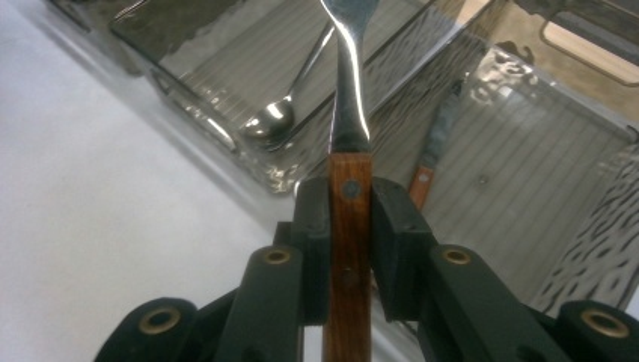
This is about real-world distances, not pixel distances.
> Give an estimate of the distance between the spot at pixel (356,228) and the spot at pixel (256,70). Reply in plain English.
About 25.0 centimeters apart.
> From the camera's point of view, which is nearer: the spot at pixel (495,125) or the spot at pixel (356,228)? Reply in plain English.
the spot at pixel (356,228)
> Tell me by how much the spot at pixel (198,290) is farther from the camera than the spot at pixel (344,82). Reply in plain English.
Roughly 13.4 centimeters farther from the camera.
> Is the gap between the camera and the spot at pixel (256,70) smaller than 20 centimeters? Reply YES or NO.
NO.
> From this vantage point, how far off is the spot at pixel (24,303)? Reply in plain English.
21.7 centimeters from the camera.
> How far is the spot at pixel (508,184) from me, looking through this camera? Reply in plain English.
It's about 25.3 centimeters away.
